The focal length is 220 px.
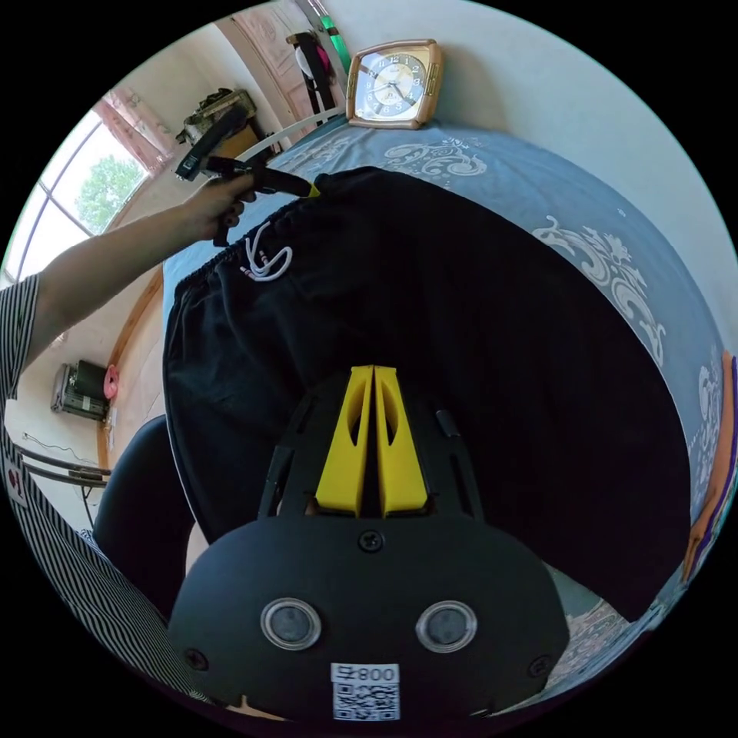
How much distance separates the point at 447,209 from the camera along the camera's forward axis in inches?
9.30

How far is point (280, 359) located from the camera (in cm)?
22.8

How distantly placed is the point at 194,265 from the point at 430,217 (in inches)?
23.09

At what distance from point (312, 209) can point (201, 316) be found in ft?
0.85

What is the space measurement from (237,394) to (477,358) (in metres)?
0.27

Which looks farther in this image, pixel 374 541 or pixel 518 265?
pixel 518 265

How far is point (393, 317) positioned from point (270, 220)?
0.34 metres

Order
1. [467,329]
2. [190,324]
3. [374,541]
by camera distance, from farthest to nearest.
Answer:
[190,324]
[467,329]
[374,541]

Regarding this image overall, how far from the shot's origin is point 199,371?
0.869 ft

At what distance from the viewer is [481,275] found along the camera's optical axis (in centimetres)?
20.5

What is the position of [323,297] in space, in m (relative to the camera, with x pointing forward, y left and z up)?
(0.224, 0.053, 0.085)

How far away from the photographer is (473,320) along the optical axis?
0.19 meters

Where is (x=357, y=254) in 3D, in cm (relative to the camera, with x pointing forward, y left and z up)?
(23.4, 1.8, 14.4)

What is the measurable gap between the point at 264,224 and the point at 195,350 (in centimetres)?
25.6

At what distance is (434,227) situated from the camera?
231 mm

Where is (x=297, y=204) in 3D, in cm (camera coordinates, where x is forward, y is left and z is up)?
(31.2, 13.8, 31.6)

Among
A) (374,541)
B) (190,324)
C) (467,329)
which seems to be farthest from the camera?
(190,324)

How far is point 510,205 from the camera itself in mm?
234

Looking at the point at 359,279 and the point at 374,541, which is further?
the point at 359,279

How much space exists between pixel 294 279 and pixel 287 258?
0.141ft

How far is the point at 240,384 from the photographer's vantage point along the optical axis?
0.24 m

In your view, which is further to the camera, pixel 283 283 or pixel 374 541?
pixel 283 283

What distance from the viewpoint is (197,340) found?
279 millimetres
